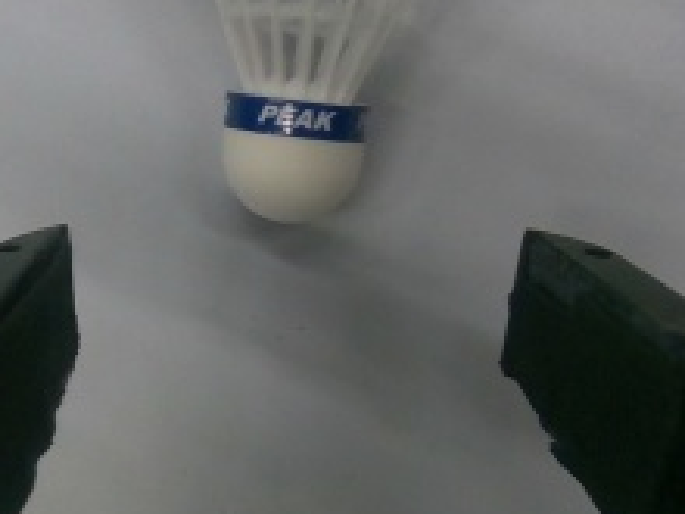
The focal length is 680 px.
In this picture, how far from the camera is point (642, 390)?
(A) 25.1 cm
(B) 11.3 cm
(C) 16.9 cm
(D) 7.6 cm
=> D
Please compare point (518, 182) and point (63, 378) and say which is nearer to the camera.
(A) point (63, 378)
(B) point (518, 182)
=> A
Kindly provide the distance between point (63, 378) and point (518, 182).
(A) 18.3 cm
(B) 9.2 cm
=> B
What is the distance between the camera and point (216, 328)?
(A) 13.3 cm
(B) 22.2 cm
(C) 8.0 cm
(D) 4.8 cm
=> A
